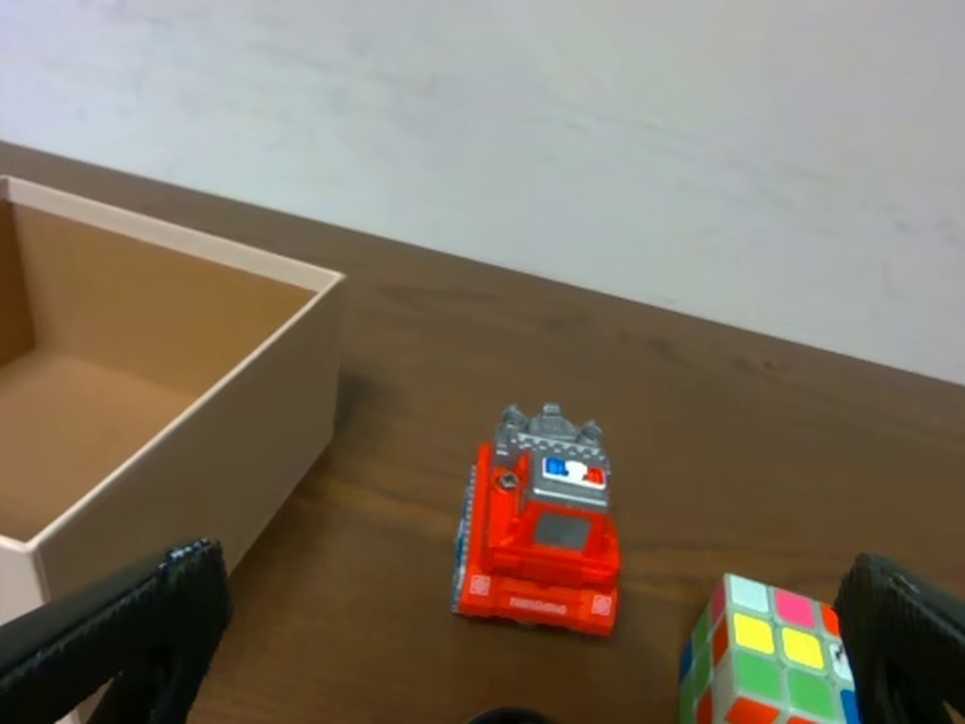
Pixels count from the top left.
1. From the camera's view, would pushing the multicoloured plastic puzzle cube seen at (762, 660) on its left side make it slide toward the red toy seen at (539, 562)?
no
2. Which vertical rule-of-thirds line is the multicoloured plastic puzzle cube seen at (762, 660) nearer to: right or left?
right
